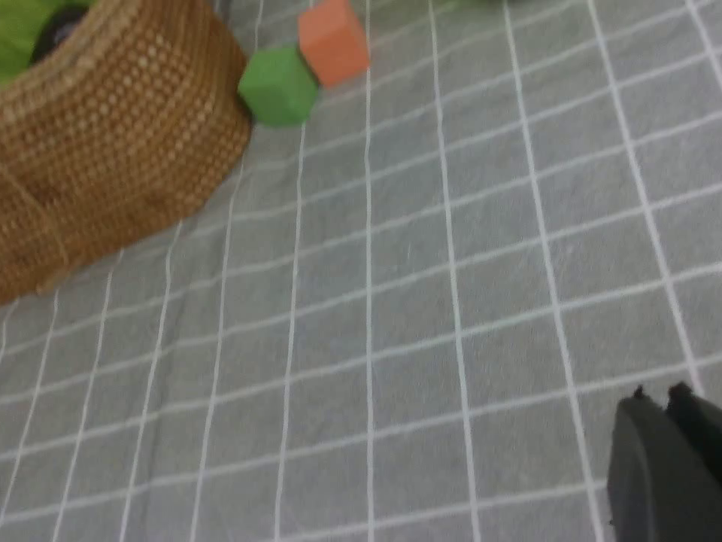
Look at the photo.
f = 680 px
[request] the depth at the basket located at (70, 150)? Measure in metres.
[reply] ~0.423 m.
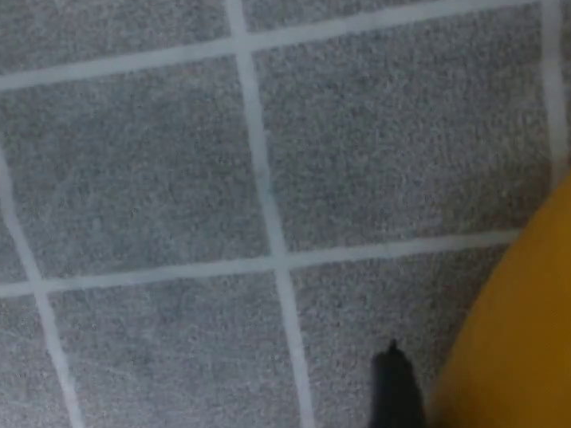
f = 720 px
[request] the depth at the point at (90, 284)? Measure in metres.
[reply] ~0.146 m.
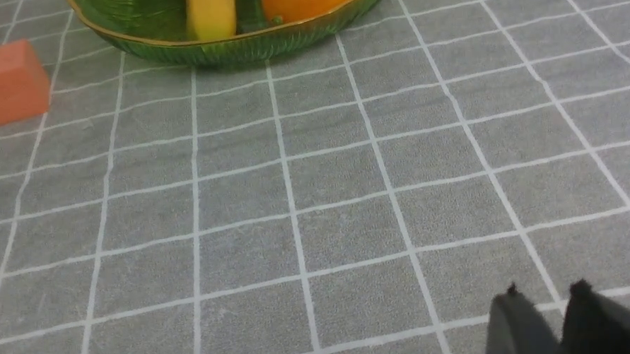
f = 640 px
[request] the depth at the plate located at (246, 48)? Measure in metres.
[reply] ~0.372 m.
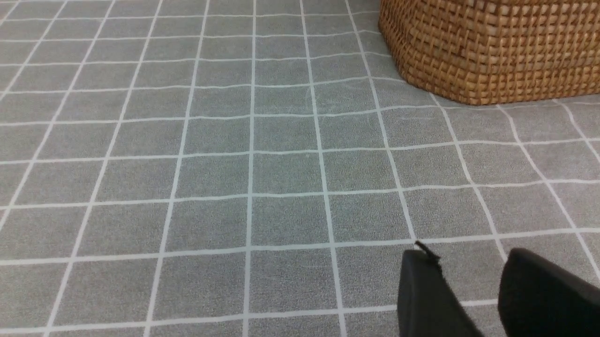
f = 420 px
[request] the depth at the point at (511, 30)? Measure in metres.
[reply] ~0.288 m.
